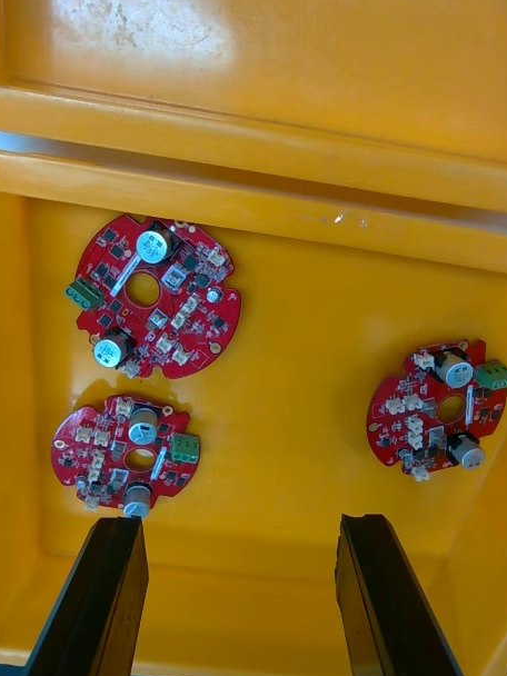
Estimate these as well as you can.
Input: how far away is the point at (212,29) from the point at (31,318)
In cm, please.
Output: A straight line from the point at (31,318) to the point at (212,29) would be 17.8 centimetres long.
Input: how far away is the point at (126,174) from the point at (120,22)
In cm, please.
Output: A straight line from the point at (120,22) to the point at (126,174) would be 9.0 centimetres long.
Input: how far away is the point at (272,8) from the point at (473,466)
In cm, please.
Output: A straight line from the point at (473,466) to the point at (272,8) would be 26.8 centimetres long.
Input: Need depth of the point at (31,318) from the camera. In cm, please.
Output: The distance from the camera to the point at (31,318) is 24.8 centimetres.
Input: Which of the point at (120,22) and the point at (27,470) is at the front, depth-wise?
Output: Looking at the point at (120,22) and the point at (27,470), what sits nearer the lens is the point at (120,22).
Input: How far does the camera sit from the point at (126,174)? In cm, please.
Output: The distance from the camera to the point at (126,174) is 15.5 centimetres.
